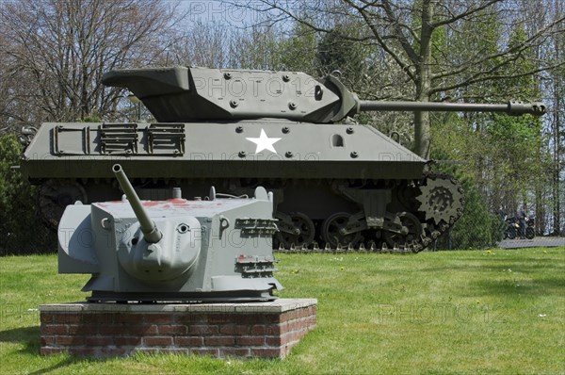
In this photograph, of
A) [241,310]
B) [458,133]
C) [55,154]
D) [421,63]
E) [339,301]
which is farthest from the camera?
[458,133]

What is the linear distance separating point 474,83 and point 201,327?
2002cm

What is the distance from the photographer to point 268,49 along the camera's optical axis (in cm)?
3753

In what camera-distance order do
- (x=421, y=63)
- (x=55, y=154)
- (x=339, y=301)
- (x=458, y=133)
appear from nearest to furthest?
(x=339, y=301) < (x=55, y=154) < (x=421, y=63) < (x=458, y=133)

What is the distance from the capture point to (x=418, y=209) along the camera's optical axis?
22234 millimetres

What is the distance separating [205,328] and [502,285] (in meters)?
6.36

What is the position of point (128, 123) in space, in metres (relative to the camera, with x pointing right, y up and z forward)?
(-2.76, 1.14, 20.33)

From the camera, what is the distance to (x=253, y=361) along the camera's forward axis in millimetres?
9094

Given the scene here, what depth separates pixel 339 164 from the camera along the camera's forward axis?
2111 cm

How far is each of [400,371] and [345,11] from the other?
19980 mm

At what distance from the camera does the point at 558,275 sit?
16109 mm

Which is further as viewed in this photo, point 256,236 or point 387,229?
point 387,229

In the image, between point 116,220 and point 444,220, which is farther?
point 444,220

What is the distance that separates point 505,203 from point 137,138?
26989 mm

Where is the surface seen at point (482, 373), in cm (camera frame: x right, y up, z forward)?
(155, -144, 877)

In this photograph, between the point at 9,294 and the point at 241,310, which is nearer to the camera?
the point at 241,310

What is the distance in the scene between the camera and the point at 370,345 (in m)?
9.98

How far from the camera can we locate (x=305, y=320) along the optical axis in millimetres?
10328

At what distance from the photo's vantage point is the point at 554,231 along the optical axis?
1535 inches

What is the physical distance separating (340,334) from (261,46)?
27729mm

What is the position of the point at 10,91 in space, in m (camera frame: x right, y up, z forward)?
(-9.31, 3.28, 38.88)

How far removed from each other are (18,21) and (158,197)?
16.0 metres

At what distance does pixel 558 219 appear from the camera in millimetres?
36625
